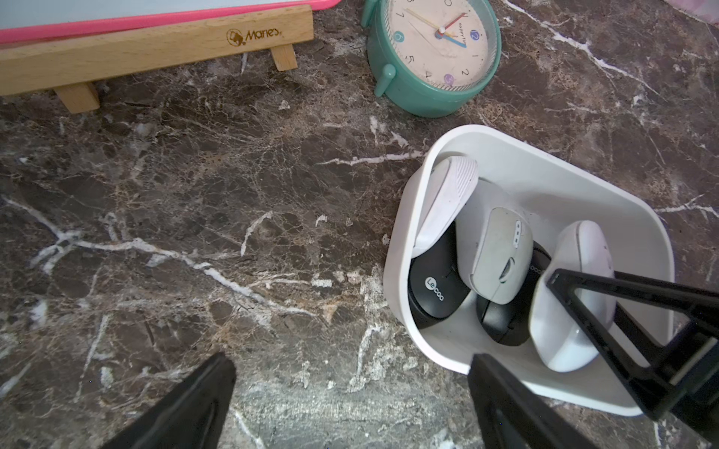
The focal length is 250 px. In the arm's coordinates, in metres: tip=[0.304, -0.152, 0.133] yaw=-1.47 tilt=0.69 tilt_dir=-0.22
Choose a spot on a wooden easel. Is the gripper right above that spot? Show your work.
Wooden easel: at (63, 66)
Spot straight below the gripper: (316, 315)
Gap right in the image: about -0.153 m
Gap up in the image: about 0.143 m
Image right, in the arm's axes = (cos(yaw), sin(yaw)) = (cos(-1.47), sin(-1.47)) = (0.101, -0.995)
Image up, in the arm's axes = (-sin(yaw), cos(yaw)) = (0.995, 0.101)
Move = gap right * image right + gap up * image up = -0.153 * (0.101, -0.995) + 0.143 * (0.995, 0.101) = (0.127, 0.167) m
New position = tip + move = (0.304, -0.152) + (0.127, 0.167) = (0.431, 0.015) m
Distance to move = sqrt(0.127^2 + 0.167^2) = 0.210 m
Lined up (within 0.02 m)? 0.210 >= 0.02, so no
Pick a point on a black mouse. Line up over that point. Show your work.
Black mouse: at (503, 318)
Spot straight below the gripper: (316, 315)
Gap right in the image: about 0.161 m
Gap up in the image: about -0.005 m
Image right, in the arm's axes = (cos(yaw), sin(yaw)) = (cos(-1.47), sin(-1.47)) = (0.101, -0.995)
Image up, in the arm's axes = (-sin(yaw), cos(yaw)) = (0.995, 0.101)
Move = gap right * image right + gap up * image up = 0.161 * (0.101, -0.995) + (-0.005) * (0.995, 0.101) = (0.011, -0.161) m
New position = tip + move = (0.304, -0.152) + (0.011, -0.161) = (0.315, -0.313) m
Distance to move = sqrt(0.011^2 + (-0.161)^2) = 0.161 m
Lined up to begin with (within 0.02 m)? 0.161 >= 0.02, so no
